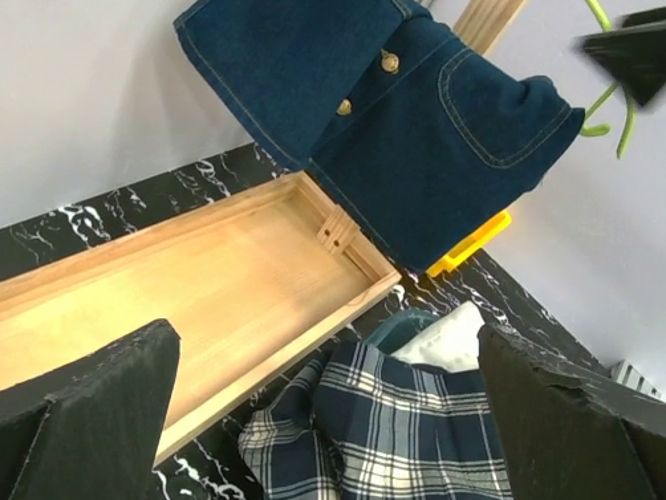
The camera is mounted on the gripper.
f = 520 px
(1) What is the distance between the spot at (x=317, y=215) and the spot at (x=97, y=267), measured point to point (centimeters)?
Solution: 34.2 cm
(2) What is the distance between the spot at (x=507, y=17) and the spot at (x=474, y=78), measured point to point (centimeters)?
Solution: 8.4 cm
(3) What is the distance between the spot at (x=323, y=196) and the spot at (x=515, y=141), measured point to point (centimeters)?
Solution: 36.3 cm
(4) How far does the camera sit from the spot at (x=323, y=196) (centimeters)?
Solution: 82.1 cm
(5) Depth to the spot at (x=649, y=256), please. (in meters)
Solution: 0.884 m
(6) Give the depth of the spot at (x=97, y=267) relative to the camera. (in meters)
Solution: 0.606 m
